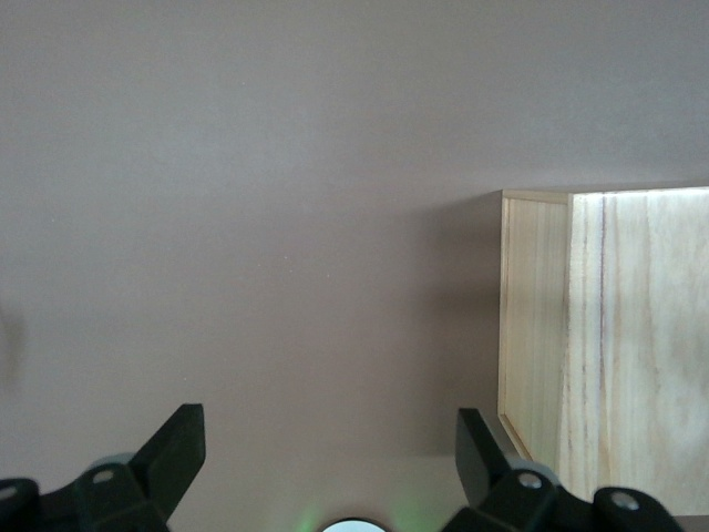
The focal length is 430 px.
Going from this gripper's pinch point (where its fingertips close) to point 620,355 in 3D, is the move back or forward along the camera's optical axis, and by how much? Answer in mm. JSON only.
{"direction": "forward", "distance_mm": 251}

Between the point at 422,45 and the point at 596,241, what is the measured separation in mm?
343

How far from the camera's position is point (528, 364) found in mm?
526

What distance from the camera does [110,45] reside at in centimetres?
56.8

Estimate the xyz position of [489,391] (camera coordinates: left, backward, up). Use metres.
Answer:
(-0.200, -0.652, -0.184)

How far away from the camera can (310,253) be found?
24.29 inches

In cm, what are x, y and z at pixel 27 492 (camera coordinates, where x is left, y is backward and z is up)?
(7.7, -9.9, -5.1)

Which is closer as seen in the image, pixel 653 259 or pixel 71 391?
pixel 653 259

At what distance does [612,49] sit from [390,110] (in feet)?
0.98

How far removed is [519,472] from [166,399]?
0.67 m

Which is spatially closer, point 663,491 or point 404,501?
point 663,491

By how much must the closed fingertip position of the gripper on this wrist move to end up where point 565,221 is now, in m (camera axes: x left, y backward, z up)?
(-0.206, -0.238, 0.109)

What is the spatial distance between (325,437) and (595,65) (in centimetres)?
65.4

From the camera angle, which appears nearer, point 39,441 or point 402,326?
point 402,326

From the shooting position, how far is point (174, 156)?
23.40 inches

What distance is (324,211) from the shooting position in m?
0.60

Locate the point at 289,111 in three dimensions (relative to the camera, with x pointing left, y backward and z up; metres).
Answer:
(0.092, -0.579, 0.216)

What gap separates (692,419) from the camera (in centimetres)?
42.8

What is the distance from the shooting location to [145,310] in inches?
25.14

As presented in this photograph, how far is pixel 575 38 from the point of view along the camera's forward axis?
55.5 cm

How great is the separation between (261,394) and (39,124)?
1.623 feet

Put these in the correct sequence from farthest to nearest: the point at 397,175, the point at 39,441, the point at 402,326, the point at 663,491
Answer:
the point at 39,441 > the point at 402,326 > the point at 397,175 > the point at 663,491

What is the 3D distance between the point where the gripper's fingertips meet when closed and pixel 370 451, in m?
0.56

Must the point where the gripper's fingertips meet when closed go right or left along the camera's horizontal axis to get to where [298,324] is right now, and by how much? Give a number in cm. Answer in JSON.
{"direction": "left", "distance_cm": 7.8}

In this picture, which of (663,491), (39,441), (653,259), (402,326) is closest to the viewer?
(653,259)

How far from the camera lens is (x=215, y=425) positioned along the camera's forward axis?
67.2 centimetres

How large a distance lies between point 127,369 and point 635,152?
2.628 feet
